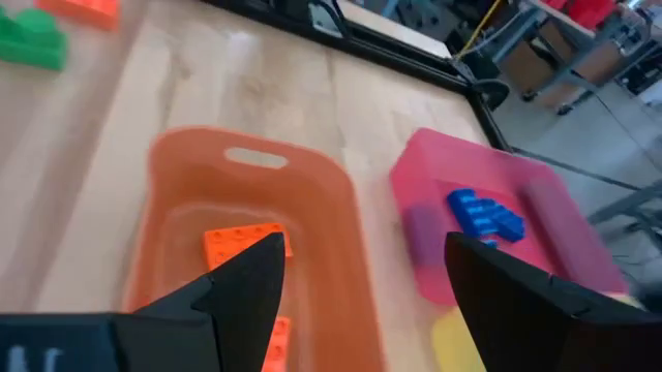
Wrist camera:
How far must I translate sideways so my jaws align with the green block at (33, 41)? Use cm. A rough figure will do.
left by 25 centimeters
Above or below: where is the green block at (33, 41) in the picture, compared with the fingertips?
above
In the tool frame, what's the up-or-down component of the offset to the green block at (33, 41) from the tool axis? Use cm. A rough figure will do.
up by 7 centimeters
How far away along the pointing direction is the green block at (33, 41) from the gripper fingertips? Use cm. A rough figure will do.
20 centimeters
